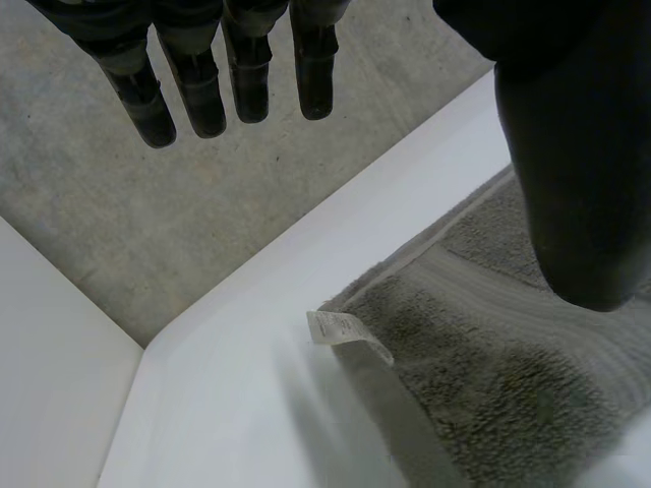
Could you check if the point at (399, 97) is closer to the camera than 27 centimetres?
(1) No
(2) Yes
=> (1) No
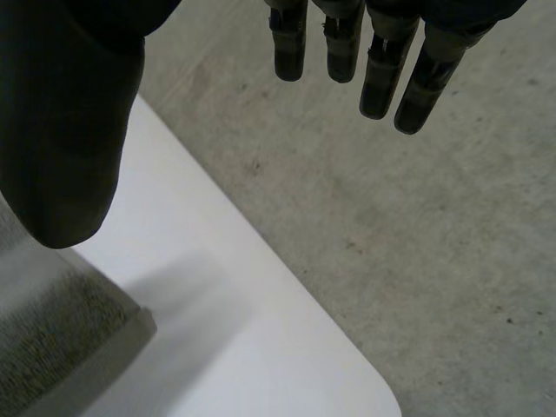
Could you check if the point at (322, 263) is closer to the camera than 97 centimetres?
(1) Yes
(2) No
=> (1) Yes
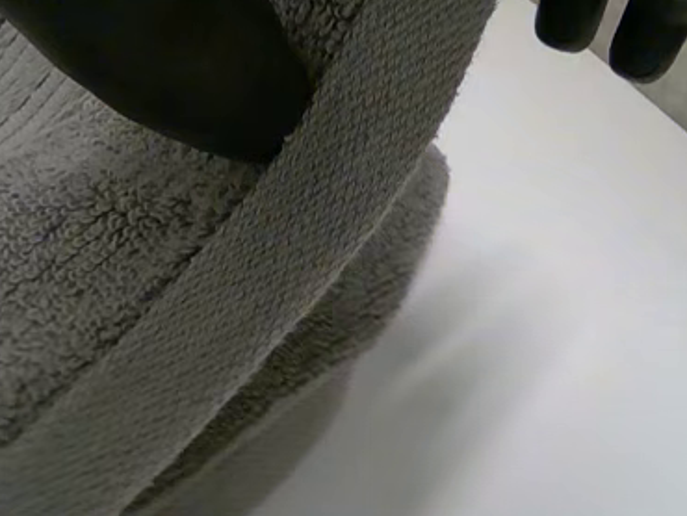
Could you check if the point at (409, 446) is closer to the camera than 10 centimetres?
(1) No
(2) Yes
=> (1) No
